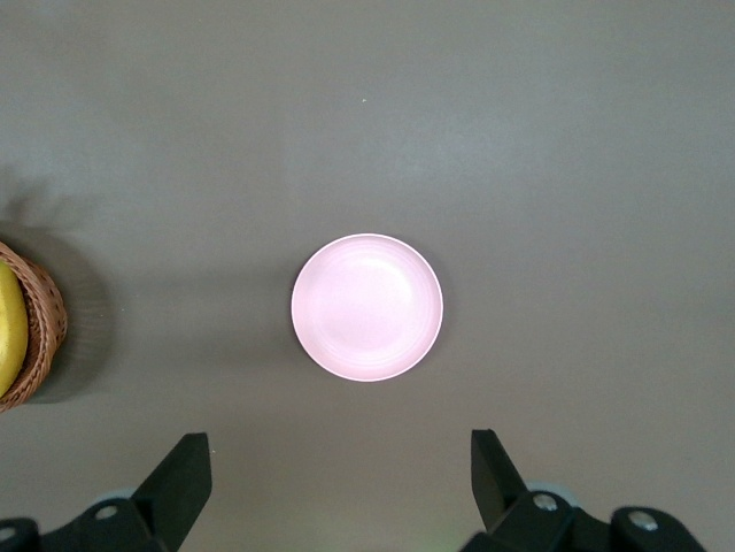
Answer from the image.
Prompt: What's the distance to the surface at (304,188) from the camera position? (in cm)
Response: Its depth is about 57.9 centimetres.

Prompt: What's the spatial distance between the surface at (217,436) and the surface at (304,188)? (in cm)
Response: Roughly 37.4 centimetres.

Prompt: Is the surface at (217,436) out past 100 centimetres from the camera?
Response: No

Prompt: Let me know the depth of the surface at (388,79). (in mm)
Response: 558 millimetres from the camera.

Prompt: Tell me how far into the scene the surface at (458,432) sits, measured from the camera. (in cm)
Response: About 63.1 centimetres from the camera.

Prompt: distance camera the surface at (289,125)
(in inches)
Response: I'd estimate 22.3 inches.

